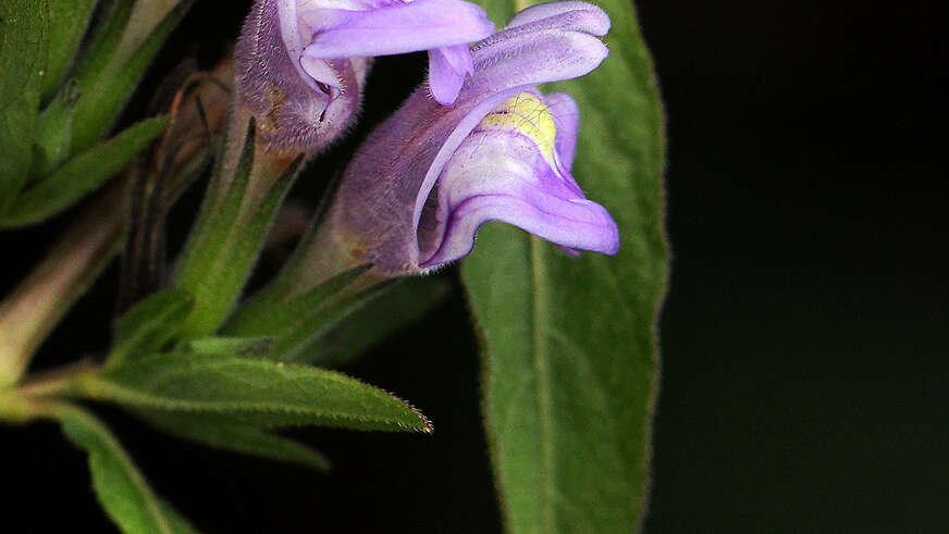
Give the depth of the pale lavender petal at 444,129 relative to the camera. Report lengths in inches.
By my estimate, the pale lavender petal at 444,129 is 3.1 inches from the camera.
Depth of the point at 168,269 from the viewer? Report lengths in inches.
The estimated depth of the point at 168,269 from the camera is 3.4 inches.
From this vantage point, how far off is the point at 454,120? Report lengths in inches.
From the lens, the point at 454,120 is about 3.1 inches away.
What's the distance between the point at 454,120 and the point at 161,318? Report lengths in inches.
The direct distance between the point at 454,120 and the point at 161,318 works out to 0.5 inches.
